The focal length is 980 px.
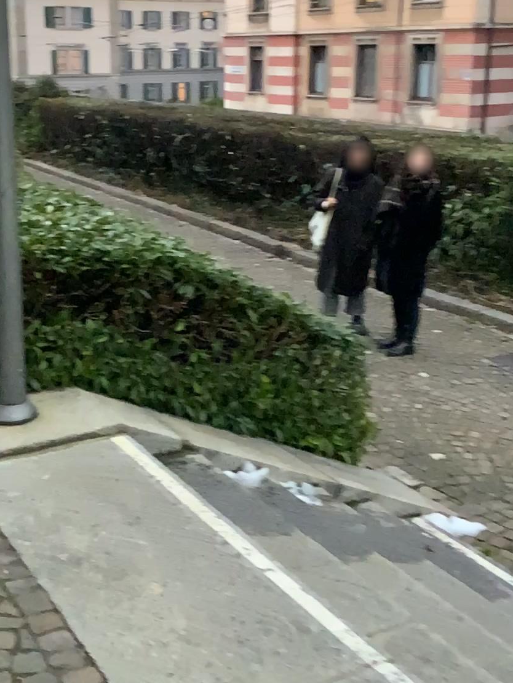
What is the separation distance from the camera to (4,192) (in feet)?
12.4

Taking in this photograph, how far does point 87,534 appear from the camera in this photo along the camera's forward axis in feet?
10.6

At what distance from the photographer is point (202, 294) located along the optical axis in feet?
15.8

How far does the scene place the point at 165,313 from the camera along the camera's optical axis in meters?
4.79

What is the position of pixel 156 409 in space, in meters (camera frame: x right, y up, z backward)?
(-0.47, -0.32, -4.59)

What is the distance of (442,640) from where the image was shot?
2964 millimetres

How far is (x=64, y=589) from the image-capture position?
2.90 metres

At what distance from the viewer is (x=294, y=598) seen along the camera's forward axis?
2889mm

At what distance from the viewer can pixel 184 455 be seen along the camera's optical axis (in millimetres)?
4158

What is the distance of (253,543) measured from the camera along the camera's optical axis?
10.9ft

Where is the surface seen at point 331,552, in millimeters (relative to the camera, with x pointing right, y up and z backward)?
(263, -746, -3564)
